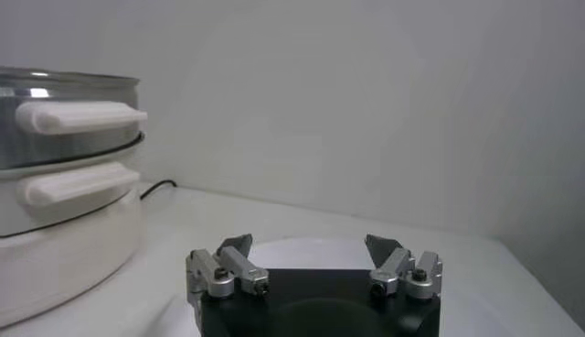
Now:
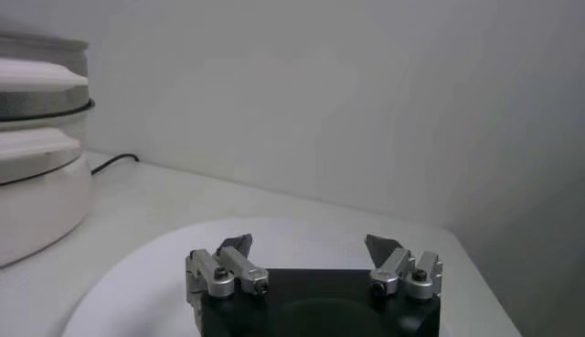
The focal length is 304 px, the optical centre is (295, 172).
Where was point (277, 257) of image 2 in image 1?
hidden
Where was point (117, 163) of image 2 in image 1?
[157, 190]
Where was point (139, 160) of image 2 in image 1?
[177, 186]
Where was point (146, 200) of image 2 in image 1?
[190, 224]
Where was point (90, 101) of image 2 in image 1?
[140, 133]
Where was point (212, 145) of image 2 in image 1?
[248, 166]
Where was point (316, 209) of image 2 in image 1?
[357, 225]
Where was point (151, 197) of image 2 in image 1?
[194, 221]
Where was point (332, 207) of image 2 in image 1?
[372, 222]
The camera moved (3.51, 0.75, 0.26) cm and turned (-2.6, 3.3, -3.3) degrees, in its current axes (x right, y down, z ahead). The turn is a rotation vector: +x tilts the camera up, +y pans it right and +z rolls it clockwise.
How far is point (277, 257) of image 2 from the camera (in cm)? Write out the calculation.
In image 1: hidden, so can't triangulate
Depth: about 36.8 cm
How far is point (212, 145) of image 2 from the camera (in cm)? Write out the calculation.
In image 1: (248, 166)
Lens distortion: small
Corrected for the turn = (248, 166) rotated by (2.6, -3.3, 3.3) degrees = (231, 149)
Disparity in x = 231 - 212 = 19 px
Pixels from centre = 231 - 295 = -64 px
Depth = (focal length * move right - pixels from centre * move ahead) / disparity = (304 * 3.51 - (-64) * 0.26) / 19 = (1067.04 - (-16.64)) / 19 = 1083.68 / 19 = 57.0 cm
